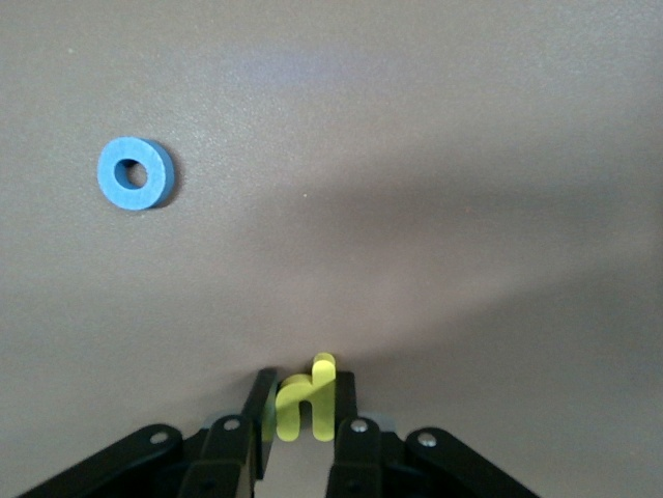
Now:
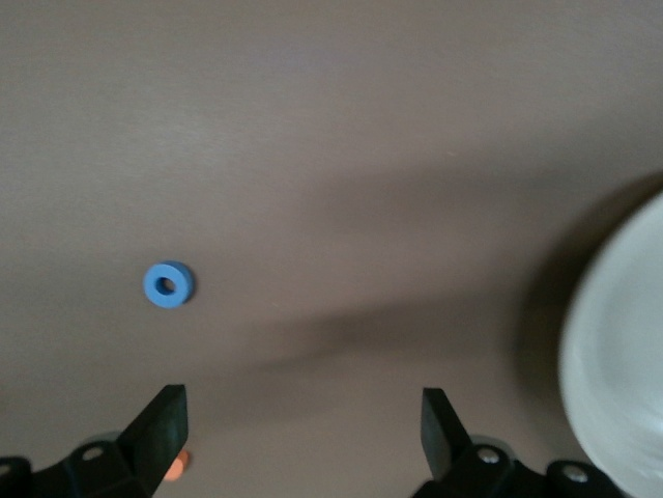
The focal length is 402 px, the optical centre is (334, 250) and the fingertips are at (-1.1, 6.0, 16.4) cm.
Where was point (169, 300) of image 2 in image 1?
[132, 197]
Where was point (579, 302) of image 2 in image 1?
out of view
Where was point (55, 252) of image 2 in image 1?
out of view
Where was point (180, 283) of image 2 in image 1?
[156, 174]
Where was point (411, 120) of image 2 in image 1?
out of view
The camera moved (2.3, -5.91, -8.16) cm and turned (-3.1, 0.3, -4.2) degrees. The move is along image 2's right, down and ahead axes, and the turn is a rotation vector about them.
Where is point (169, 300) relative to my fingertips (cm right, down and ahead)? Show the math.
Match in image 1: (132, 197)
Lens distortion: small
Without the rotation = (132, 197) rotated by (3.1, -0.3, 4.2) degrees = (133, 160)
Parallax in y = 160 - 300 = -140 px
Pixels from centre = 160 - 250 = -90 px
Depth = (focal length * move down - pixels from centre * move ahead) / parallax = (402 * (-5.91) - (-90) * (-8.16)) / (-140) = (-2375.82 - 734.4) / (-140) = -3110.22 / (-140) = 22.2 cm
Right of the camera = (x - centre x) * depth / focal length = (169 - 334) * 22.2 / 402 = -9.1 cm
Down from the camera = (y - centre y) * depth / focal length = (300 - 250) * 22.2 / 402 = 2.8 cm
Offset = (right, down, depth) - fingertips = (-9.1, 2.8, 22.2) - (-1.1, 6.0, 16.4) = (-8.0, -3.2, 5.8) cm
Between the fingers? no
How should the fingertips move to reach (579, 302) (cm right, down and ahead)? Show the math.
Match in image 1: out of view, so can't triangulate
Depth by eye ≈ 18.9 cm
Right of the camera ≈ 11.7 cm
Down from the camera ≈ 2.5 cm
Offset = (right, down, depth) - fingertips = (11.7, 2.5, 18.9) - (-1.1, 6.0, 16.4) = (12.8, -3.5, 2.5) cm
Between the fingers? no
